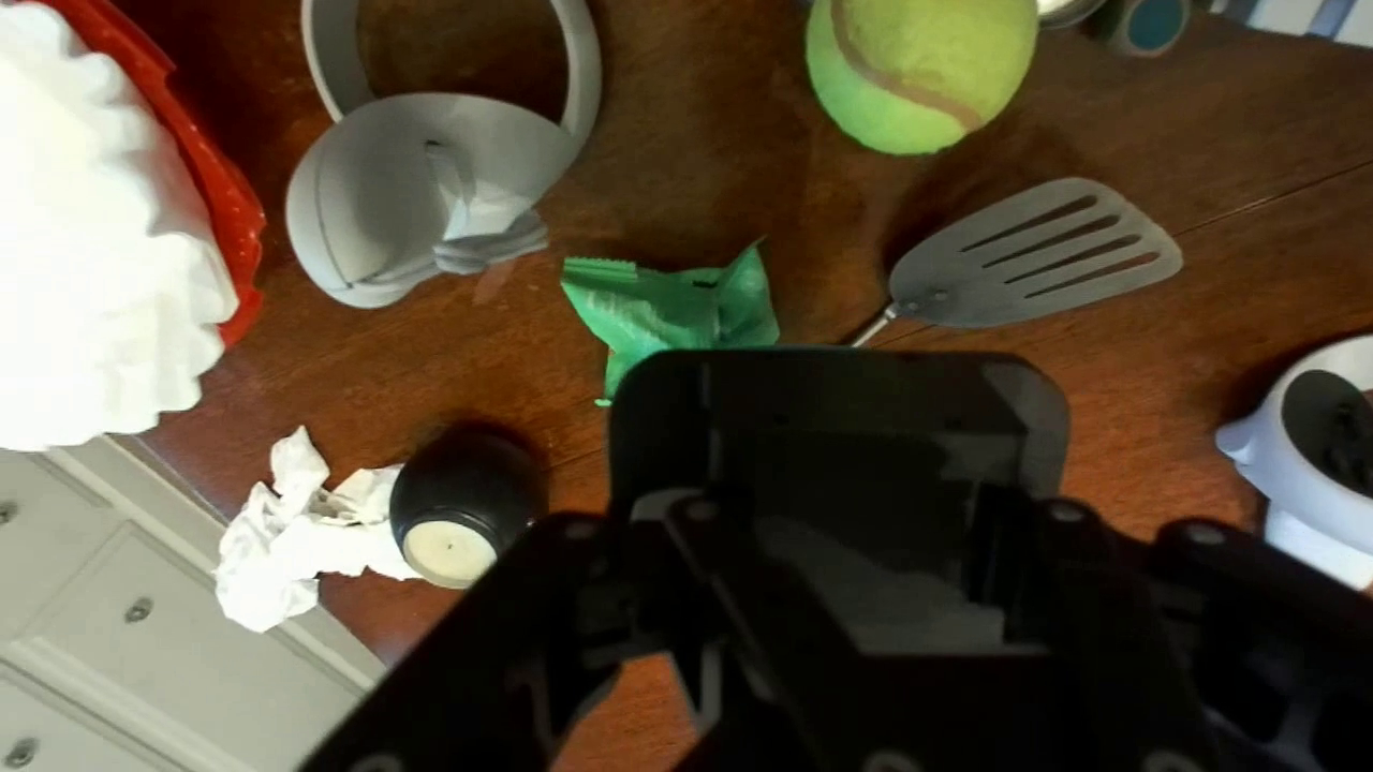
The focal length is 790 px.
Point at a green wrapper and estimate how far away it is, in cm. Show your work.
Pixel: (676, 306)
Edges: (591, 331), (767, 277)
Span in pixels = sqrt((767 - 591)^2 + (331 - 277)^2) = 184 px
Real span ≈ 7.0 cm
Distance = focal length * real span / span in pixels = 790 * 7.0 / 184 = 30.1 cm
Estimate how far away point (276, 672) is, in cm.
150.2
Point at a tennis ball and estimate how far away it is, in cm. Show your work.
Pixel: (923, 69)
Edges: (809, 78), (1023, 78)
Span in pixels = 1023 - 809 = 214 px
Real span ≈ 5.8 cm
Distance = focal length * real span / span in pixels = 790 * 5.8 / 214 = 21.4 cm
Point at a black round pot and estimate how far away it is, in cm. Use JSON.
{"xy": [472, 504], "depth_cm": 32.6}
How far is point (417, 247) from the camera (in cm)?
19.8
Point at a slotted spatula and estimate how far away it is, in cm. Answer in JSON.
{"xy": [1035, 257], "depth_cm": 26.7}
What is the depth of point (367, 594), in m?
0.438
